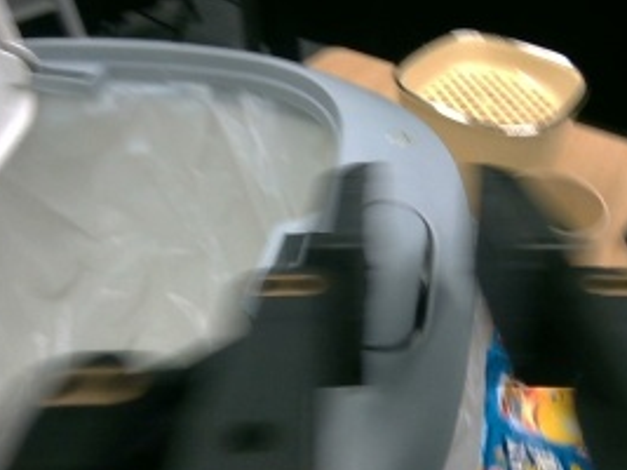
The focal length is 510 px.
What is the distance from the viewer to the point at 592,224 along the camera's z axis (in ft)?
1.175

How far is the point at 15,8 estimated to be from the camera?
6.095ft

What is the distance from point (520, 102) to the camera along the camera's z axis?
1.353ft

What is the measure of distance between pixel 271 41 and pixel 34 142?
1.471 metres

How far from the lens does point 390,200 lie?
126mm

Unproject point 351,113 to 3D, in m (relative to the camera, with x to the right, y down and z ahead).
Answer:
(0.012, -0.036, 0.152)

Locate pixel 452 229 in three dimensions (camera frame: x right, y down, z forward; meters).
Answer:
(0.034, -0.001, 0.122)

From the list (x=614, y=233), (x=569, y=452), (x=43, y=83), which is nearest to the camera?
(x=43, y=83)

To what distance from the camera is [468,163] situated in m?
0.388

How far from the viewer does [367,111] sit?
0.154 meters

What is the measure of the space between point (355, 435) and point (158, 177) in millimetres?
171

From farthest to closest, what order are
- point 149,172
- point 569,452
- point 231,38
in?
1. point 231,38
2. point 569,452
3. point 149,172

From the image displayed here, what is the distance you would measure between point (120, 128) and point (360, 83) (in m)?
0.491

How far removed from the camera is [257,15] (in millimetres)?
1500

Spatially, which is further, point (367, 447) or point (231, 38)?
point (231, 38)

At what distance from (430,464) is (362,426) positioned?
0.054 feet

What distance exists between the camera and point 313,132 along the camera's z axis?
17.8cm

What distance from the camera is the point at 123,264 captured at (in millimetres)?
256

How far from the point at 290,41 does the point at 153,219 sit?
4.893ft

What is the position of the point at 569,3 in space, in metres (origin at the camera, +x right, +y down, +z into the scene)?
(0.528, -0.480, 0.974)

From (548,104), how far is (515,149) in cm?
7.8

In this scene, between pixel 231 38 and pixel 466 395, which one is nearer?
pixel 466 395

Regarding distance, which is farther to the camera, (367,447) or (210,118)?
(210,118)
